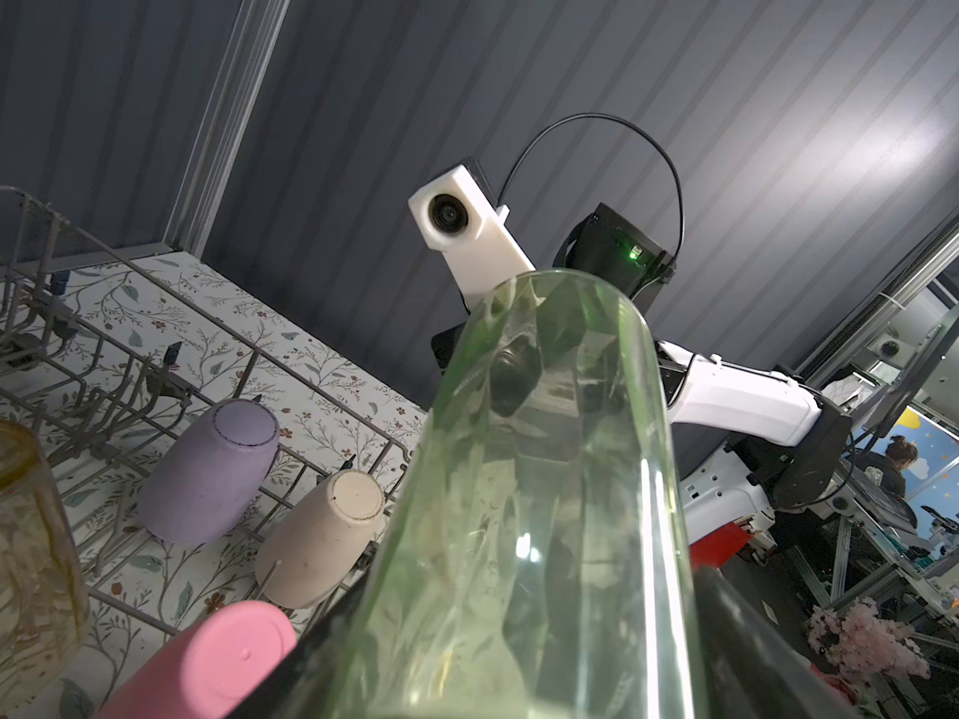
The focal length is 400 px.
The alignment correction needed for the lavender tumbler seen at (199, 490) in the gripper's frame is 0.267 meters to the left and 0.142 meters down.
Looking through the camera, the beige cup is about 0.329 meters away.
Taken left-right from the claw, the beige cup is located 0.178 meters to the left.
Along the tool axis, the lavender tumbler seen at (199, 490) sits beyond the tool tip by 0.178 meters.
